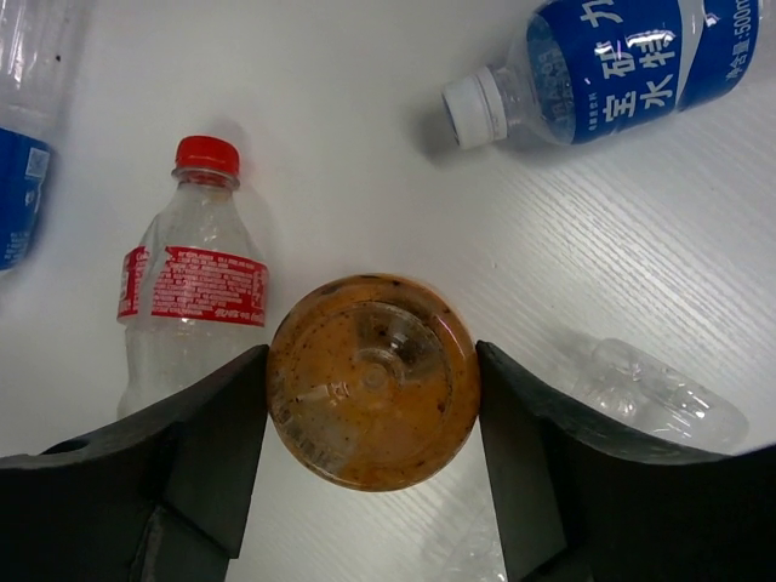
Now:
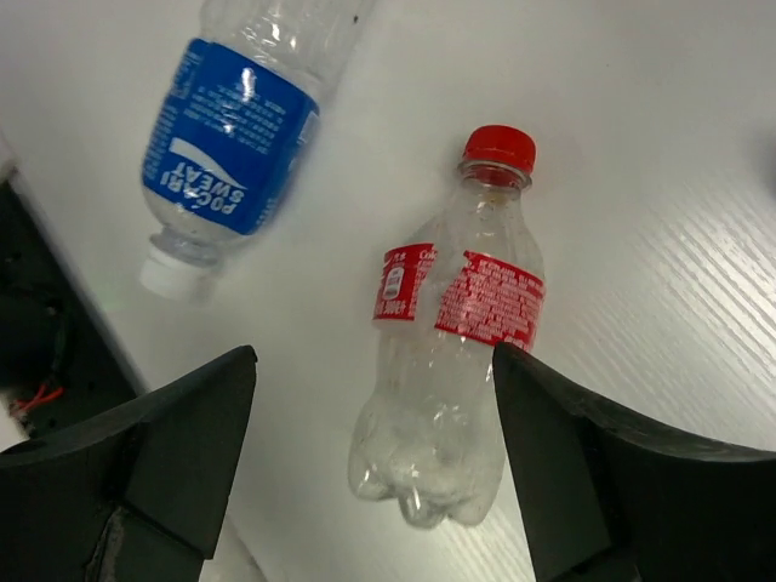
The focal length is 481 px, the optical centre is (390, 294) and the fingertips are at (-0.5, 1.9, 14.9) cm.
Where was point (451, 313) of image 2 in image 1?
[162, 300]
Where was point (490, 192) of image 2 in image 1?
[202, 193]
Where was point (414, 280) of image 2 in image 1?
[134, 280]
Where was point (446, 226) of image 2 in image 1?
[157, 228]
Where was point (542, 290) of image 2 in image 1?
[251, 265]
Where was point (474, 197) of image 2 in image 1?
[187, 199]
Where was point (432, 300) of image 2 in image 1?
[148, 293]
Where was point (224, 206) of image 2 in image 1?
out of view
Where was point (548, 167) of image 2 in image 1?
[260, 163]
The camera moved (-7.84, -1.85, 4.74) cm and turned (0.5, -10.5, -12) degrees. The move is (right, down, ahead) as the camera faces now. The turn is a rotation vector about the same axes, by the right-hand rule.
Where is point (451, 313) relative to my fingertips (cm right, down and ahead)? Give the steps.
In image 1: (162, 300)
Lens distortion: small
Corrected for the turn = (162, 300) rotated by (-0.5, 10.5, 12) degrees = (265, 268)
Shift in x = 265 - 451 = -186 px
Pixels from centre = 265 - 390 = -125 px
Depth = (focal length * move right - pixels from centre * move ahead) / shift = (481 * (-7.84) - (-125) * 4.74) / (-186) = (-3771.04 - (-592.5)) / (-186) = -3178.54 / (-186) = 17.1 cm
Right of the camera = (x - centre x) * depth / focal length = (451 - 390) * 17.1 / 481 = 2.2 cm
Down from the camera = (y - centre y) * depth / focal length = (313 - 294) * 17.1 / 481 = 0.7 cm
Offset = (right, down, depth) - fingertips = (2.2, 0.7, 17.1) - (-0.5, 1.9, 14.9) = (2.7, -1.2, 2.2) cm
Is that point where the fingertips would close? no
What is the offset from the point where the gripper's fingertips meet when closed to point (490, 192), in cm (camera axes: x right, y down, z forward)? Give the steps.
In image 1: (202, 193)
Lens distortion: small
Corrected for the turn = (202, 193) rotated by (-0.5, 10.5, 12) degrees = (320, 176)
Shift in x = 320 - 490 = -170 px
Pixels from centre = 320 - 390 = -70 px
Depth = (focal length * move right - pixels from centre * move ahead) / shift = (481 * (-7.84) - (-70) * 4.74) / (-170) = (-3771.04 - (-331.8)) / (-170) = -3439.24 / (-170) = 20.2 cm
Right of the camera = (x - centre x) * depth / focal length = (490 - 390) * 20.2 / 481 = 4.2 cm
Down from the camera = (y - centre y) * depth / focal length = (192 - 294) * 20.2 / 481 = -4.3 cm
Offset = (right, down, depth) - fingertips = (4.2, -4.3, 20.2) - (-0.5, 1.9, 14.9) = (4.7, -6.2, 5.3) cm
Is that point where the fingertips would close? no
